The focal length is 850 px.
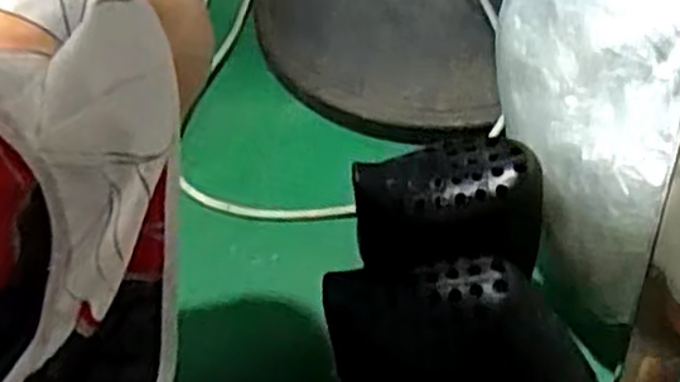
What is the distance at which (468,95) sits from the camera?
75.3 cm

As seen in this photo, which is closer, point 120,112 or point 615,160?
point 120,112

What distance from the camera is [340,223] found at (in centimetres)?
74.4

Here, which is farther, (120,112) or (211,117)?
(211,117)

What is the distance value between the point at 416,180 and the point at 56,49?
0.235m

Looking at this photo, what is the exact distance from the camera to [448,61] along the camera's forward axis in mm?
774

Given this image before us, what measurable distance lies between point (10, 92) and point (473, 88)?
1.489 ft

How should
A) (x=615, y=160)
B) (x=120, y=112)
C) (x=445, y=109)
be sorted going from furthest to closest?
(x=445, y=109) → (x=615, y=160) → (x=120, y=112)

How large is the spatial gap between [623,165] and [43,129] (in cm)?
31.0

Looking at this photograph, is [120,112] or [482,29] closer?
[120,112]

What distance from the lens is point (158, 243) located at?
43.4 cm

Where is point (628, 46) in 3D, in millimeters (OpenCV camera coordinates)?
(181, -91, 512)

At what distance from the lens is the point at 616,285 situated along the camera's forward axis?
57.1cm

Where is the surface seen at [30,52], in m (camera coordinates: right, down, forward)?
(-0.127, -0.059, 0.378)

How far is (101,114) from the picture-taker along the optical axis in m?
0.374

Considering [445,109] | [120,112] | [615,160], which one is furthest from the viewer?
[445,109]

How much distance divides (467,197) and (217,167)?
1.061 feet

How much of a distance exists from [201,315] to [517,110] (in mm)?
303

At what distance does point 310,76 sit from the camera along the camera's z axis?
2.719 ft

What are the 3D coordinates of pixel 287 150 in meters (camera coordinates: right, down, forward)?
(-0.046, -0.038, 0.798)

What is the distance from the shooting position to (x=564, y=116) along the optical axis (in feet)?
1.786

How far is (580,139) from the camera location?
53.0 cm

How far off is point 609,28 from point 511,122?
9.7 cm
